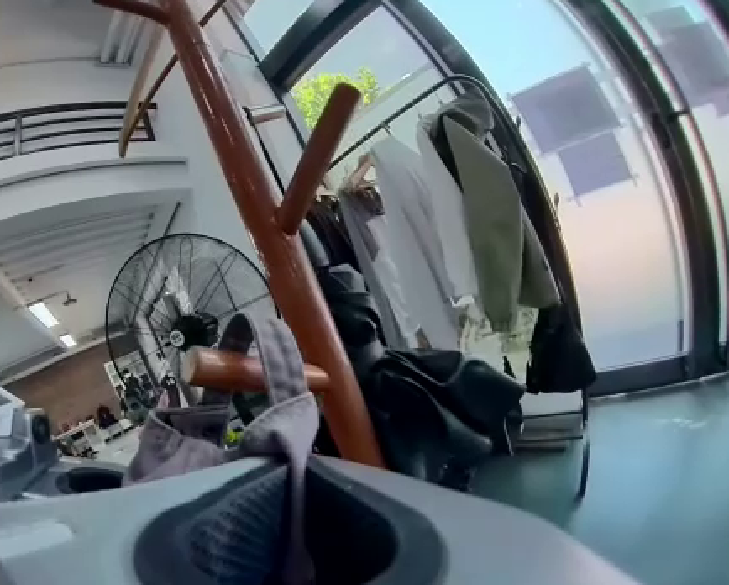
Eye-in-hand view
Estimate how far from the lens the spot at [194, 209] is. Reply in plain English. The scene depth at the spot at [194, 209] is 6.1 feet.
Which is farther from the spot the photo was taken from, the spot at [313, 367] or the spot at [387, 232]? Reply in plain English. Of the two, the spot at [313, 367] and the spot at [387, 232], the farther is the spot at [387, 232].
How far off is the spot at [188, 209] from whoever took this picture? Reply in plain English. The camera sees the spot at [188, 209] at a depth of 6.3 feet.
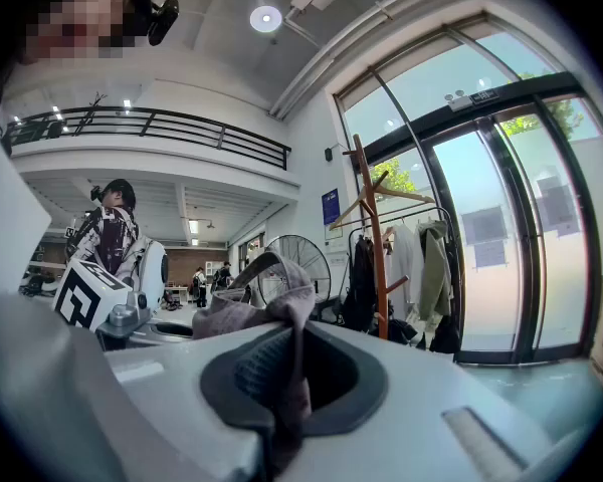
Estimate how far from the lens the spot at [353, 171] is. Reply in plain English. The scene depth at the spot at [353, 171] is 6.7 feet.
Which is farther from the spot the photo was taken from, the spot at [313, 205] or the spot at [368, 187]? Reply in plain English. Of the two, the spot at [313, 205] and the spot at [368, 187], the farther is the spot at [313, 205].
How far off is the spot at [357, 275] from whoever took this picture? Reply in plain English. The camera sees the spot at [357, 275] at a depth of 4.3 feet.
